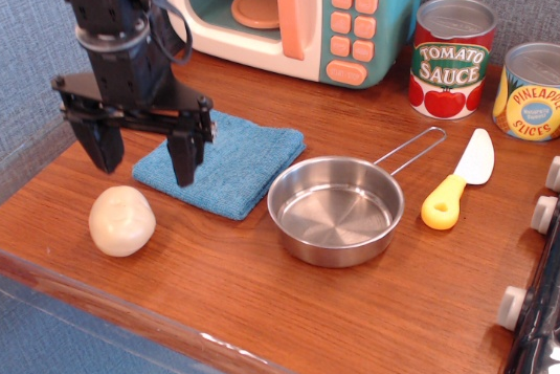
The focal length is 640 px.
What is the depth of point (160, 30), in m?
0.38
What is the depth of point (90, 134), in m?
0.40
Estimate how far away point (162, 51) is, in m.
0.39
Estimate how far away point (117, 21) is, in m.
0.34
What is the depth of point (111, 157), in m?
0.43
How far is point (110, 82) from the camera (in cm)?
36.7
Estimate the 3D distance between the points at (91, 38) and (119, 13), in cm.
2.4
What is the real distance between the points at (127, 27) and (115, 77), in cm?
3.5
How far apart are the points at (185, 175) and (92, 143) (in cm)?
6.2
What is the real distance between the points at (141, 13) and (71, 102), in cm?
8.4
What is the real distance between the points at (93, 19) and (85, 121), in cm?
7.8
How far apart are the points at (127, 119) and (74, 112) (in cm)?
3.2
